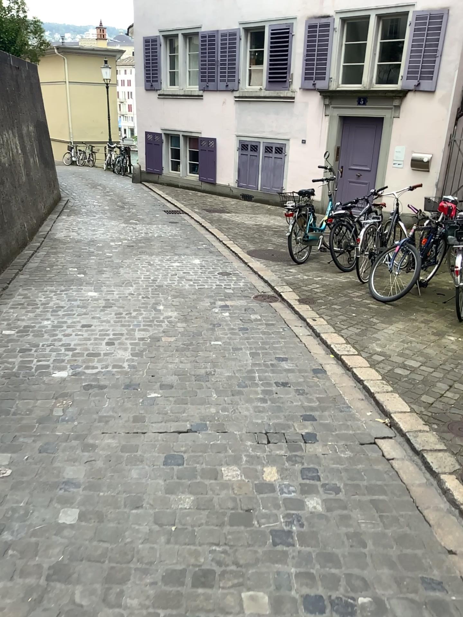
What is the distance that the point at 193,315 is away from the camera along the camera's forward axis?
4684 mm

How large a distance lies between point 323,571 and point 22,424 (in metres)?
1.74

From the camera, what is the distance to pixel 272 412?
3.09 metres

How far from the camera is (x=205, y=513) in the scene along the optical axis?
2.18 m

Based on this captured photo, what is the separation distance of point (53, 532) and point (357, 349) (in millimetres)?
2693

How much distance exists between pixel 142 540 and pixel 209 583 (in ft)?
1.12

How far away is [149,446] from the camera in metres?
2.65

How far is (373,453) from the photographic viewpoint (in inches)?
107

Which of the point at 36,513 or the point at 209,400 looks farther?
the point at 209,400

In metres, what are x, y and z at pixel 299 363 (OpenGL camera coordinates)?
(0.51, -0.46, -3.81)

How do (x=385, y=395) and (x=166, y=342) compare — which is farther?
(x=166, y=342)

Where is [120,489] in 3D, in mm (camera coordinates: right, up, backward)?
(-494, -843, -2301)

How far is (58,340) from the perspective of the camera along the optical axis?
3.92m

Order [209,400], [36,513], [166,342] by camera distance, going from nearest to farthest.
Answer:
[36,513]
[209,400]
[166,342]

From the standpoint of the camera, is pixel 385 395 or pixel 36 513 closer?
pixel 36 513

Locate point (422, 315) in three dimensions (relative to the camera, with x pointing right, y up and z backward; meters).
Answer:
(1.83, -0.13, -4.89)

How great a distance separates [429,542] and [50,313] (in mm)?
3434

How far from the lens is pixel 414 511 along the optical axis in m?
2.28

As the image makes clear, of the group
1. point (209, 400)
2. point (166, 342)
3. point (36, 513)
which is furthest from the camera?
point (166, 342)

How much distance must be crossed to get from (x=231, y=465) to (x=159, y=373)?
1134 millimetres

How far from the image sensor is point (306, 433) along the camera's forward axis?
287cm

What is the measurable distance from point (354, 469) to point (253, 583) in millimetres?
916

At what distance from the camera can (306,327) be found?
4527 mm
